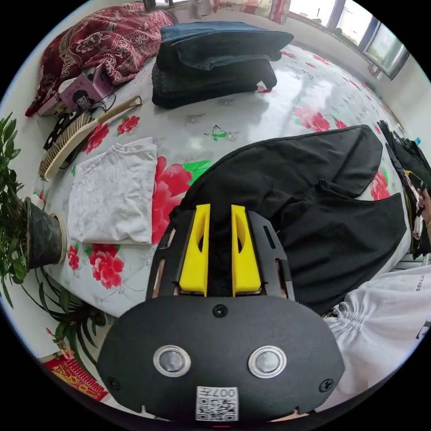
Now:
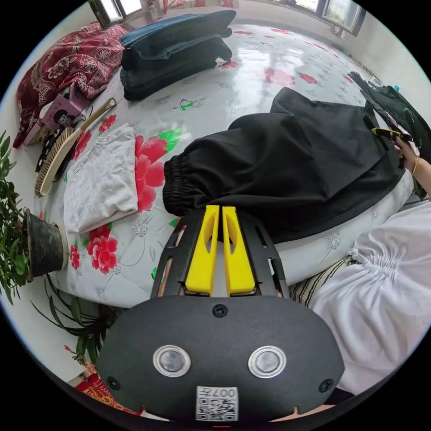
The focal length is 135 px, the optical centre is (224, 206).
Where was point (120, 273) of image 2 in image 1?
[123, 294]
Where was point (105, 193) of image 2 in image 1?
[118, 217]
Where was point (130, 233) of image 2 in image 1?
[140, 262]
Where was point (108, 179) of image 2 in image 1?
[122, 202]
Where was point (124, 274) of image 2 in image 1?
[127, 295]
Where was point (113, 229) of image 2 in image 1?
[121, 251]
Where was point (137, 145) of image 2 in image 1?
[159, 168]
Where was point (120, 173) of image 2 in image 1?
[136, 199]
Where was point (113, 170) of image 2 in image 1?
[129, 194]
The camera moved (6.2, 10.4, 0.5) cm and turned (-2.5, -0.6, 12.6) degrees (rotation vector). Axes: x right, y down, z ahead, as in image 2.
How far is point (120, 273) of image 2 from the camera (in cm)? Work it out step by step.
Match in image 1: (123, 294)
Lens distortion: too large to triangulate
Depth ≈ 27.3 cm
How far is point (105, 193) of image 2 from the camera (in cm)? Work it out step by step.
Match in image 1: (118, 217)
Lens distortion: too large to triangulate
Depth ≈ 26.9 cm
